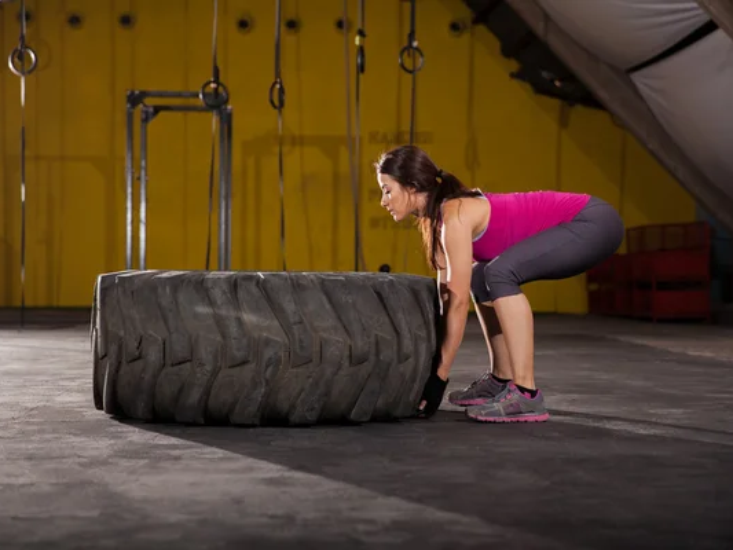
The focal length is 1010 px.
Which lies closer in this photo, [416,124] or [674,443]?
[674,443]

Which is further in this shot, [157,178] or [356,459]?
[157,178]

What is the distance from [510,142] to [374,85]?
1.22 meters

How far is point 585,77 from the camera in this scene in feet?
20.3

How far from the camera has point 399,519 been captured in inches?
57.7

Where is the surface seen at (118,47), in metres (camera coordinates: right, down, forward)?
(-2.04, -1.88, 8.31)

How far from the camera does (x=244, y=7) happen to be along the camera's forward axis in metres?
8.35

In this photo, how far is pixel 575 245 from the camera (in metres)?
2.53

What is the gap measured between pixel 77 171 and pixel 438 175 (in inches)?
249

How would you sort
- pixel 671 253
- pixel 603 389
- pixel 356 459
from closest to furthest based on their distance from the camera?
pixel 356 459 < pixel 603 389 < pixel 671 253

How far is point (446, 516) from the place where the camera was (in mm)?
1484

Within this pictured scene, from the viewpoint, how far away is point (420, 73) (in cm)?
839

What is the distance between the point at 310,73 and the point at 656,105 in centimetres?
335

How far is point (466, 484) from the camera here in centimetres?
171

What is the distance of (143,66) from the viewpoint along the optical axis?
8319 millimetres

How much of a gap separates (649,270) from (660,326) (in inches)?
25.3

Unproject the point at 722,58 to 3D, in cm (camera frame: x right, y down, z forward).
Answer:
(172, -104, 486)

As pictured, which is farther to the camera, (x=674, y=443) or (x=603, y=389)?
(x=603, y=389)

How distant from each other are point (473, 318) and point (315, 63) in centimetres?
255

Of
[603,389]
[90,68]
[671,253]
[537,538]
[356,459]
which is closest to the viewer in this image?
[537,538]

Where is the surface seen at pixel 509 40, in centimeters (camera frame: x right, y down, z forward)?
(112, -184, 791)

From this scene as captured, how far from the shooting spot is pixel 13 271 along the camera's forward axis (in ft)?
27.0

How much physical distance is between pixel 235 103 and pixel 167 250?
134 cm
